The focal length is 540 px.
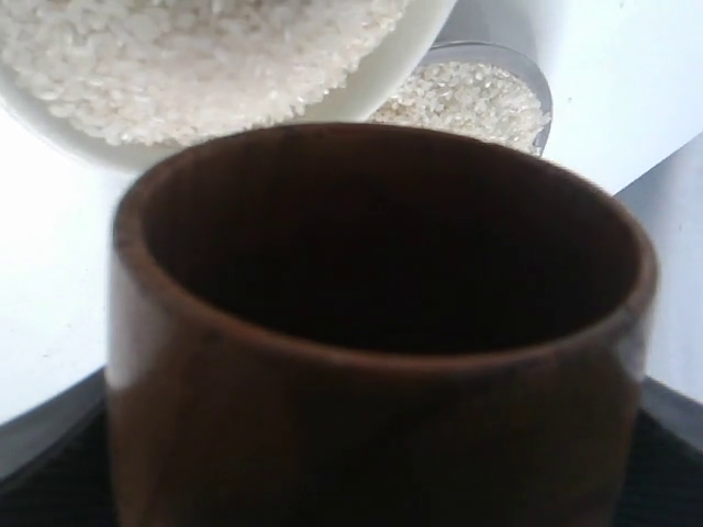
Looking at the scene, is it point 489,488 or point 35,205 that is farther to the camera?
point 35,205

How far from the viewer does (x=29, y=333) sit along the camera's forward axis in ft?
0.886

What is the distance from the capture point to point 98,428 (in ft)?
0.254

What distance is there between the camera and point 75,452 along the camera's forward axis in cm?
7.2

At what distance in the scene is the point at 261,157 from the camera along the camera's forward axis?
100 millimetres

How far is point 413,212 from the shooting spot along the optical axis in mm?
112

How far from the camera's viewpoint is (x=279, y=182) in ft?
0.341

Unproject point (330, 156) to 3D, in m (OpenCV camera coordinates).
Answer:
(-0.004, -0.017, 0.106)

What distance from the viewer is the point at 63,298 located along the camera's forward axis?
262 millimetres

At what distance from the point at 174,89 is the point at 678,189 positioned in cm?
75.4

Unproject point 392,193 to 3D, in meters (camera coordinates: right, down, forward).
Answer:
(0.008, -0.010, 0.111)

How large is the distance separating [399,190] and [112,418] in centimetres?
6.6

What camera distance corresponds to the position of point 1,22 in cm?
10.8

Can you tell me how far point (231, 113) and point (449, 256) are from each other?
8.7 centimetres

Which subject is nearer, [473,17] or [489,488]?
[489,488]

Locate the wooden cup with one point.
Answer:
(374, 363)

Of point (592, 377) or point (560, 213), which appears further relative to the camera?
point (560, 213)

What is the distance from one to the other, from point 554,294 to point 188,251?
0.222 ft
